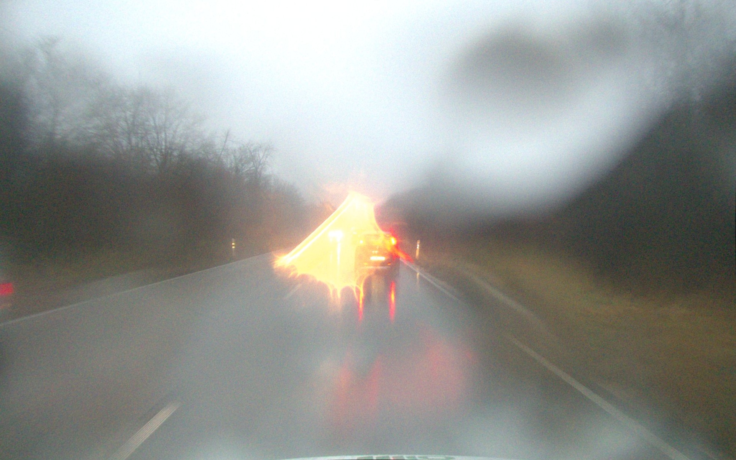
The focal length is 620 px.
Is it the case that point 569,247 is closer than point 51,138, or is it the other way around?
point 51,138

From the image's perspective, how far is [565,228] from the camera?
77.6 feet

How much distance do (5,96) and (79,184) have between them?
13.4ft

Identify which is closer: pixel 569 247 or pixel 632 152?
pixel 632 152

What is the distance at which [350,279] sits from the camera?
21724mm

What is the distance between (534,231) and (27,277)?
24.6 meters

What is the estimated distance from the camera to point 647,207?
57.6 feet

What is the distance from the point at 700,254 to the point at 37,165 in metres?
19.9

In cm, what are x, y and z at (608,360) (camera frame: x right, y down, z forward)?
(274, 150, 722)

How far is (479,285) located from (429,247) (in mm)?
14545

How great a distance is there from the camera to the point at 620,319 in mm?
11030

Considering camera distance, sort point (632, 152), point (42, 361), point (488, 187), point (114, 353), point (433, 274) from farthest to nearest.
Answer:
1. point (488, 187)
2. point (433, 274)
3. point (632, 152)
4. point (114, 353)
5. point (42, 361)

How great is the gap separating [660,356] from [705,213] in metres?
8.88

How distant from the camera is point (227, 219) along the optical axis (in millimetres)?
44306

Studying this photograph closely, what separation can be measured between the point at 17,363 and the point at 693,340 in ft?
28.5

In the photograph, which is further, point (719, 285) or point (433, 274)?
point (433, 274)

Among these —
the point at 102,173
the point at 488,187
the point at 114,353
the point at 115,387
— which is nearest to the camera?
the point at 115,387

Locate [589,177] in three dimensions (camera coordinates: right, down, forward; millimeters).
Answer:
(8494, -1824, 24367)

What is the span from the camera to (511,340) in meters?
8.98

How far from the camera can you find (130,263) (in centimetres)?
2425

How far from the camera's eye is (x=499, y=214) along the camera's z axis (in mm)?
29894

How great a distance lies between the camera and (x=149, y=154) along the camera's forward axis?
33.1m

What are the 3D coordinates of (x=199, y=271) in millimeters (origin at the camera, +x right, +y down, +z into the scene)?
(-6166, 1515, 21874)
